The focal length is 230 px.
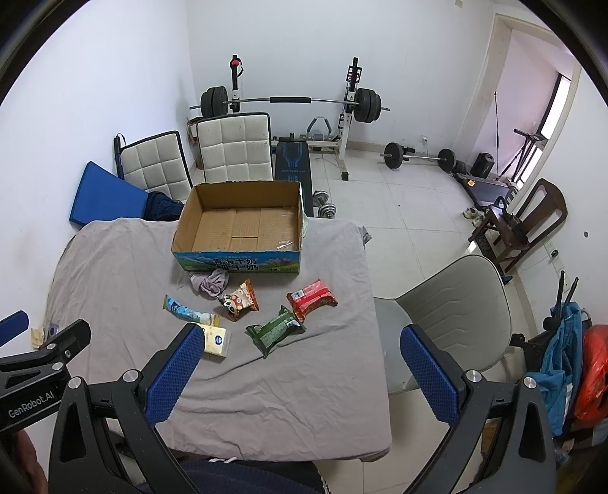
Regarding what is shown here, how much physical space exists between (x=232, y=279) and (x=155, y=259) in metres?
0.263

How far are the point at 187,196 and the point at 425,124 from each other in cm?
241.0

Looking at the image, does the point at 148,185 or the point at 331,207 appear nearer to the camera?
the point at 148,185

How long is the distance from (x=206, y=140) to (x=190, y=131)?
101.0 cm

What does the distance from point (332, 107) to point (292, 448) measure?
7.684 ft

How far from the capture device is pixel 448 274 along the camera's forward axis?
670mm

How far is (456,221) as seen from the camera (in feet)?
5.967

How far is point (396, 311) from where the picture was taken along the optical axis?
87.2cm

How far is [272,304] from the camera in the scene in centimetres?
55.6

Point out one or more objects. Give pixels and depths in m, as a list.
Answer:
- red packet [312, 297]: 0.565 m
- crumpled pinkish cloth [211, 282]: 0.557 m
- barbell rack [347, 124]: 1.814 m
- empty cardboard box [243, 228]: 0.686 m
- grey chair [452, 315]: 0.638 m
- green packet [276, 330]: 0.515 m

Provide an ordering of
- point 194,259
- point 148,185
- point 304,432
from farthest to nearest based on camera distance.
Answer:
point 148,185 → point 194,259 → point 304,432

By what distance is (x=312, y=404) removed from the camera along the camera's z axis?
427 millimetres

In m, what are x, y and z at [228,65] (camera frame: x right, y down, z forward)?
(-0.647, -1.682, 1.460)

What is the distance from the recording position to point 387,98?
1.779m

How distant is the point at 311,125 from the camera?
197.7 centimetres

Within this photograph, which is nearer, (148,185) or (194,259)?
(194,259)

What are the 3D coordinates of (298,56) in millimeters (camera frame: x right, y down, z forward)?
(-36, -1707, 1442)

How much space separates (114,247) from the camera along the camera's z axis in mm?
610
